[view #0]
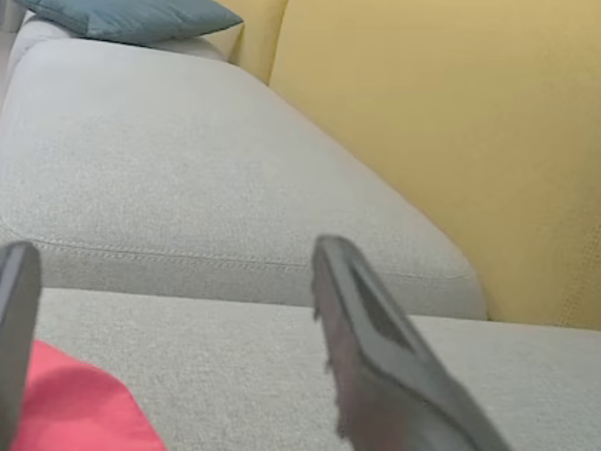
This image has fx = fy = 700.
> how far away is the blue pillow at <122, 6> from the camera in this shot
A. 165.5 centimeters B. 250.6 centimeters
A.
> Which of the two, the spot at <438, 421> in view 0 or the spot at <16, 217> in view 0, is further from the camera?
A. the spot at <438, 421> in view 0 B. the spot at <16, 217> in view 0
B.
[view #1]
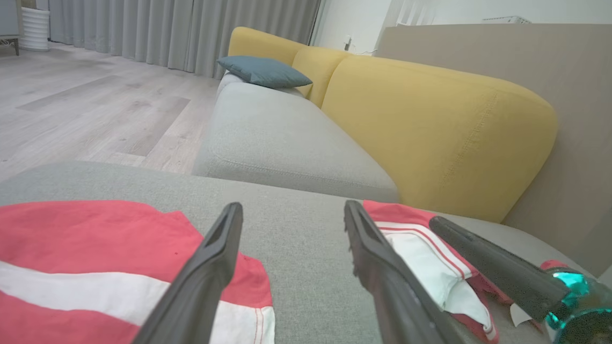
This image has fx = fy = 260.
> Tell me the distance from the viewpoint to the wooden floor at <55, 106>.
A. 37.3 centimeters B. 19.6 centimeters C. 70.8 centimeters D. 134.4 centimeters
D.
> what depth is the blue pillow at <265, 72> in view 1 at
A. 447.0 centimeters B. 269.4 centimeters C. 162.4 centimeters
C.
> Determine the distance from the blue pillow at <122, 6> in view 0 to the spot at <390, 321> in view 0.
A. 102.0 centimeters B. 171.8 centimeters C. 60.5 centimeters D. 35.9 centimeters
B.
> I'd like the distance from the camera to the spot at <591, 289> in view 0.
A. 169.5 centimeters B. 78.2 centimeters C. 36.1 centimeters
B.
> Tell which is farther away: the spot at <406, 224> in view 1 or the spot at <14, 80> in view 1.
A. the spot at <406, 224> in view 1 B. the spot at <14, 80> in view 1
B.
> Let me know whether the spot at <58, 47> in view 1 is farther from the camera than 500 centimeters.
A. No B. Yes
A.
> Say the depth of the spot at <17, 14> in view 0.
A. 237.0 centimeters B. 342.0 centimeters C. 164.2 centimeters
B.
